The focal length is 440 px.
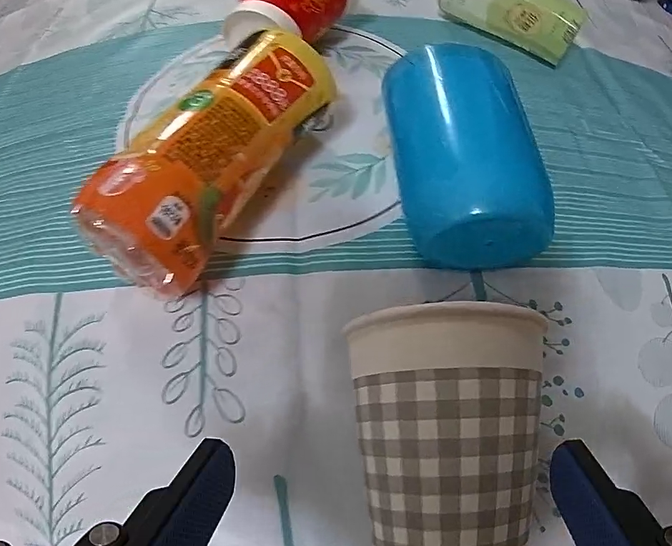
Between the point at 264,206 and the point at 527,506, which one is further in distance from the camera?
the point at 264,206

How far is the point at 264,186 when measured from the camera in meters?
0.22

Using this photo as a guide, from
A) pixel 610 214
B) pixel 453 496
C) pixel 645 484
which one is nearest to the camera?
pixel 453 496

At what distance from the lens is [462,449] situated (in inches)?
4.26

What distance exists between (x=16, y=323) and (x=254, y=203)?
141mm

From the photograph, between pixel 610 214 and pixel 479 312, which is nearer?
pixel 479 312

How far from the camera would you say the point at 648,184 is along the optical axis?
241mm

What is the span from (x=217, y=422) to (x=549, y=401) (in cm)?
14.4

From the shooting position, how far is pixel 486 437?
4.28 inches

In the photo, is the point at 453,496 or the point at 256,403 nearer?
the point at 453,496

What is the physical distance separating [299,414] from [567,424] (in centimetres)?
11.9

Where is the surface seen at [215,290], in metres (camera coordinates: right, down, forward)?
(-0.055, 0.007, 0.194)

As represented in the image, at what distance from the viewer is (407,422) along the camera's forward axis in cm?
11.6

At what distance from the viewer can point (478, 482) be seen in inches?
4.15

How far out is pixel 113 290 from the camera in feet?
0.63

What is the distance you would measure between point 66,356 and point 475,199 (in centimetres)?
19.2

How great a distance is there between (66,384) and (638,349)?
0.925ft

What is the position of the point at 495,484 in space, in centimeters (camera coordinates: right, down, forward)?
(4.4, 5.8, 10.6)

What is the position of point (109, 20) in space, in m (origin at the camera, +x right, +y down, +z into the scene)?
(-0.206, -0.230, 0.308)

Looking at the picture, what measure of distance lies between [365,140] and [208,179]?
0.349 feet

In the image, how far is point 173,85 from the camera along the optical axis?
0.848ft

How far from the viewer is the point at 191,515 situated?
0.09 metres

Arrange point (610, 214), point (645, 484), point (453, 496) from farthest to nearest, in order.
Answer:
point (610, 214) > point (645, 484) > point (453, 496)
